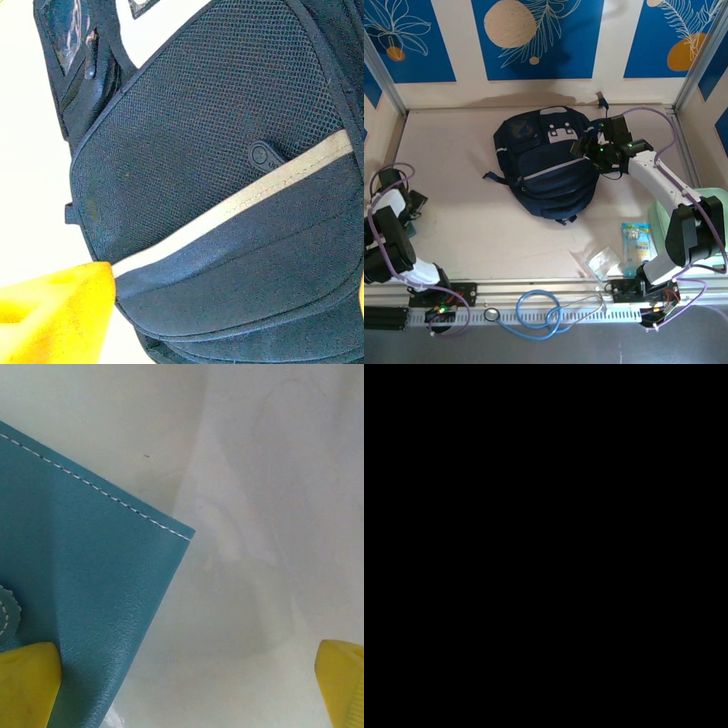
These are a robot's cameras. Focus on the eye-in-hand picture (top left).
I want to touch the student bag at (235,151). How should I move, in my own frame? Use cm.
0.1 centimetres to the left, 0.2 centimetres up, 7.9 centimetres forward
